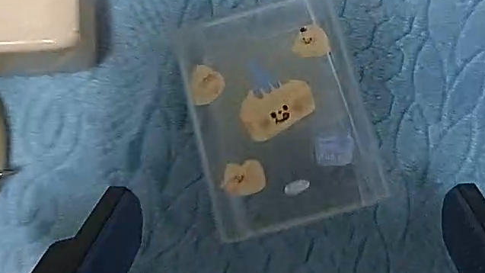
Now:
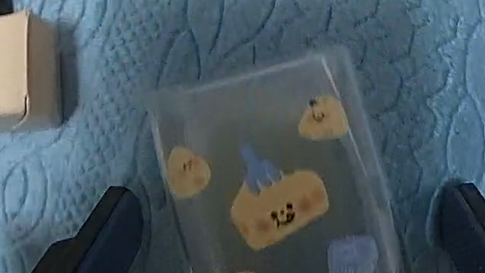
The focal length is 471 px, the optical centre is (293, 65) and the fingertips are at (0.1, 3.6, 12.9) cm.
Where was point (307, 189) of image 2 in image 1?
[299, 94]
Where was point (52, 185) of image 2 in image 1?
[86, 117]
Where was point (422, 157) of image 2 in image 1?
[393, 87]
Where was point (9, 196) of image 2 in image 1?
[47, 129]
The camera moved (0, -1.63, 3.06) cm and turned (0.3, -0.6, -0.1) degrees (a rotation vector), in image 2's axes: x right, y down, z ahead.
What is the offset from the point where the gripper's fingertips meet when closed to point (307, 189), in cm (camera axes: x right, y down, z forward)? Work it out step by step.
In image 1: (299, 94)
Lens distortion: small
Corrected for the turn = (299, 94) rotated by (-0.3, 0.6, 0.1) degrees = (304, 96)
Shift in y = 96 - 189 = -93 px
Pixels from centre = 96 - 65 = 31 px
Depth = (focal length · move down - pixels from centre · move ahead) / shift = (471 · (-1.63) - 31 · 3.06) / (-93) = (-767.73 - 94.86) / (-93) = -862.59 / (-93) = 9.3 cm
Right of the camera = (x - centre x) · depth / focal length = (307 - 293) · 9.3 / 471 = 0.3 cm
Down from the camera = (y - centre y) · depth / focal length = (189 - 65) · 9.3 / 471 = 2.4 cm
From the fingertips = (right, down, depth) - fingertips = (0.3, 2.4, 9.3) - (0.1, 3.6, 12.9) = (0.2, -1.2, -3.6) cm
Between the fingers? no
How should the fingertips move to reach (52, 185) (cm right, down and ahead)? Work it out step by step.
In image 1: (86, 117)
Lens distortion: too large to triangulate
Depth by eye ≈ 12.0 cm
Right of the camera ≈ -6.9 cm
Down from the camera ≈ 3.5 cm
From the fingertips = (right, down, depth) - fingertips = (-6.9, 3.5, 12.0) - (0.1, 3.6, 12.9) = (-7.0, -0.1, -0.9) cm
Between the fingers? no
